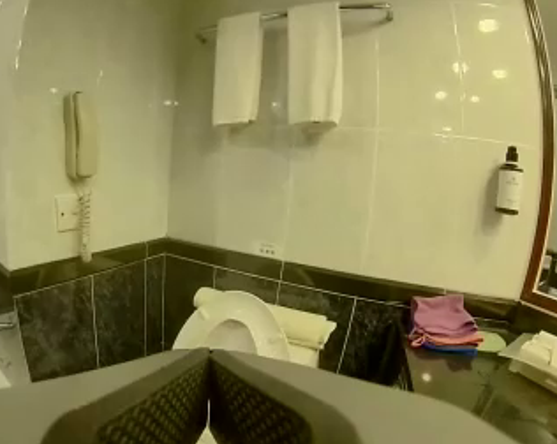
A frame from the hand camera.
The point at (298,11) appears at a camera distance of 65 centimetres.
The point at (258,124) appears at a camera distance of 80 centimetres.
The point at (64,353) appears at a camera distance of 55 centimetres.
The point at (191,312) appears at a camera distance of 95 centimetres.
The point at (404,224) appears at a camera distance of 72 centimetres.
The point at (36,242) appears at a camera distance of 46 centimetres.
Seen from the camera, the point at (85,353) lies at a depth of 62 centimetres.
